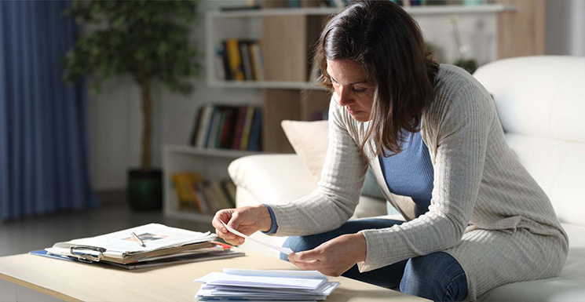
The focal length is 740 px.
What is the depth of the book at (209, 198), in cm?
427.0
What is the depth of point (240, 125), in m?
4.21
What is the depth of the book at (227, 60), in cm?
423.4
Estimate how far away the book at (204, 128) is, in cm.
434.0
